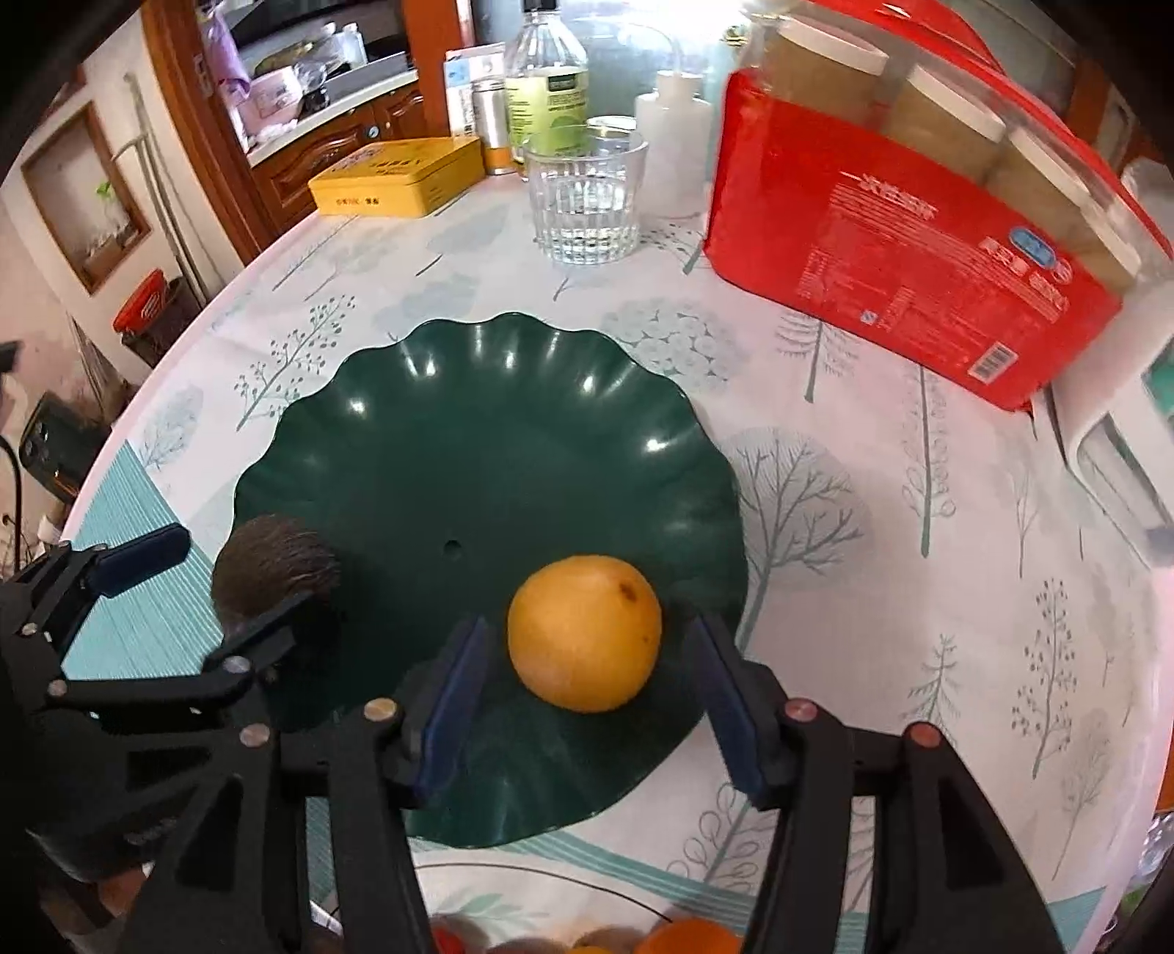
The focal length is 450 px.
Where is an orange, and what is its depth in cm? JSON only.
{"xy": [585, 621], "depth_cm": 12.9}
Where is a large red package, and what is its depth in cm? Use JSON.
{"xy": [902, 197], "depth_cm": 14.2}
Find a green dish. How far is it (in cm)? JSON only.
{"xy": [458, 459], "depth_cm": 20.4}
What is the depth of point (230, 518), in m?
0.201
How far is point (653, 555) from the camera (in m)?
0.180
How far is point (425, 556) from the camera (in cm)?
18.4
